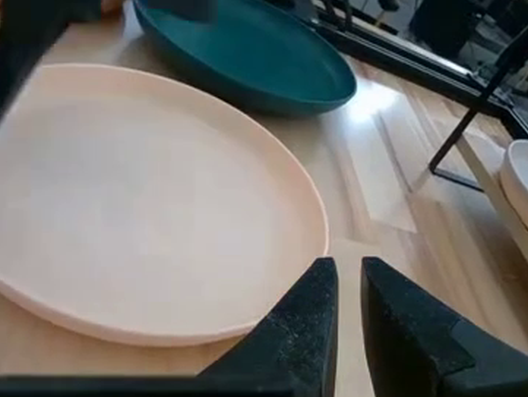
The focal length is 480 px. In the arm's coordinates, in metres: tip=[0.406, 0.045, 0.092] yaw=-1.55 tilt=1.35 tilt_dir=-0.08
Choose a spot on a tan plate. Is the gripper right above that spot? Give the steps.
Tan plate: pixel (130, 213)
Where the gripper would land: below the picture
Error right in the picture ≈ -0.062 m
Error up in the picture ≈ 0.108 m
Picture right, in the arm's axes = (cos(yaw), sin(yaw)) = (cos(-1.55), sin(-1.55)) = (0.021, -1.000)
Picture up, in the arm's axes = (-sin(yaw), cos(yaw)) = (1.000, 0.021)
Move = error right × picture right + error up × picture up = -0.062 × (0.021, -1.000) + 0.108 × (1.000, 0.021) = (0.107, 0.064) m
Goal = tip + move = (0.406, 0.045) + (0.107, 0.064) = (0.513, 0.109) m
Distance to move = √(0.107² + 0.064²) = 0.125 m
Lined up (within 0.02 m)? 0.125 ≥ 0.02, so no
